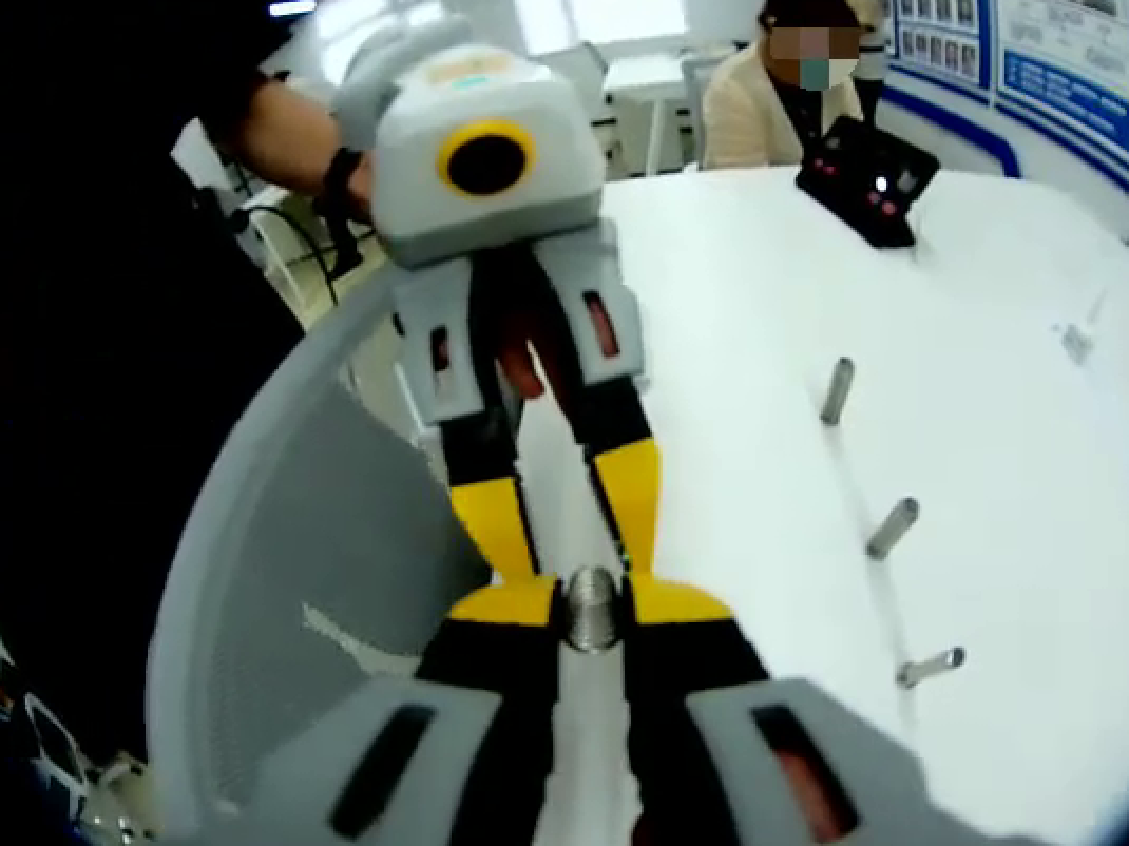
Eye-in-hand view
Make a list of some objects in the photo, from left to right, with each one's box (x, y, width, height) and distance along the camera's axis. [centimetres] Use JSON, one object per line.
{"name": "white desk", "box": [601, 53, 85, 122], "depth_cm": 166.7}
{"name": "gray mesh chair", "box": [682, 53, 46, 114], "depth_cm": 104.2}
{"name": "black electronic device", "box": [798, 116, 141, 133], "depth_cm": 45.8}

